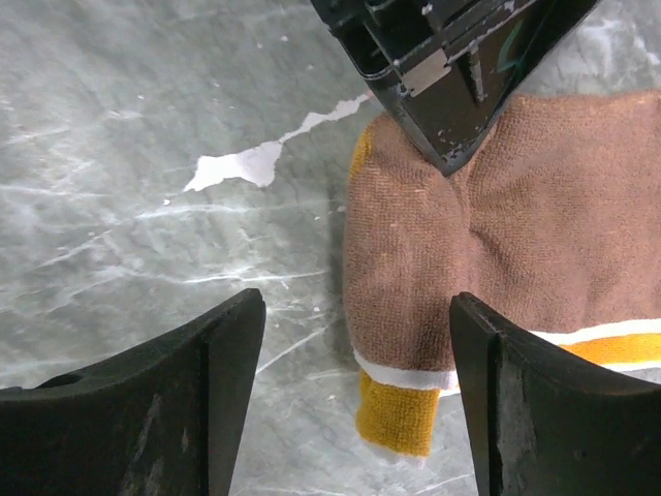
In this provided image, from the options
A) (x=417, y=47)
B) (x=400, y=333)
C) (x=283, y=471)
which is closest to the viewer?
(x=417, y=47)

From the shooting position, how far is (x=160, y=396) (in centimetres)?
8.1

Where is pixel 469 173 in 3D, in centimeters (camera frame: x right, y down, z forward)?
(5.6, -3.0, 17.4)

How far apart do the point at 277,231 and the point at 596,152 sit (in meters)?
0.138

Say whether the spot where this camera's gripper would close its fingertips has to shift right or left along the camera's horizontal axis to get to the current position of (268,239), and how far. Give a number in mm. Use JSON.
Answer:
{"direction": "left", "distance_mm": 34}

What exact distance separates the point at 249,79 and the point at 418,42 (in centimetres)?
10.1

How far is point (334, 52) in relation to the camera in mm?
170

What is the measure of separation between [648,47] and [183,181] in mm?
211

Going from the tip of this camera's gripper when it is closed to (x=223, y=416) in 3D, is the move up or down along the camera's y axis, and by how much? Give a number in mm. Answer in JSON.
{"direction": "down", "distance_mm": 24}

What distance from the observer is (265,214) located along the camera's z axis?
0.182 meters

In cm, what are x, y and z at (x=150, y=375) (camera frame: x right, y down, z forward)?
(-3.1, 2.2, 8.1)

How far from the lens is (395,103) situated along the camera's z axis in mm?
110

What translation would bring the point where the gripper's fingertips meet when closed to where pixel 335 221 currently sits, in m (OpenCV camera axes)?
(-0.007, -0.029, 0.038)

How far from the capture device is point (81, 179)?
169mm

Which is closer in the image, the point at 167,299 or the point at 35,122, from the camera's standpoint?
the point at 35,122

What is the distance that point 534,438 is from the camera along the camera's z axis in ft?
0.227

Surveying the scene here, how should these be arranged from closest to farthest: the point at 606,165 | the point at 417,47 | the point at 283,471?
the point at 417,47 → the point at 606,165 → the point at 283,471

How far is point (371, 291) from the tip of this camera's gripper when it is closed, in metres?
0.013

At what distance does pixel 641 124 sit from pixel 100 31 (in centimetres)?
21.1

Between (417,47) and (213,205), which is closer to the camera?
(417,47)

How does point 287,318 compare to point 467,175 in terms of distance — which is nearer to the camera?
point 467,175

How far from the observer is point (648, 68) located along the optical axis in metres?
0.192

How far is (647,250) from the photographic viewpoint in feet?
0.634

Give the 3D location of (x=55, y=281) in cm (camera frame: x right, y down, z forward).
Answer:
(-10.2, 1.2, 17.6)

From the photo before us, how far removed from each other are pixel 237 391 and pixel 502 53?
11.7cm

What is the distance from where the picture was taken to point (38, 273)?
0.175 metres

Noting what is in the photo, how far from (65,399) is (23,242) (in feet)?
0.446
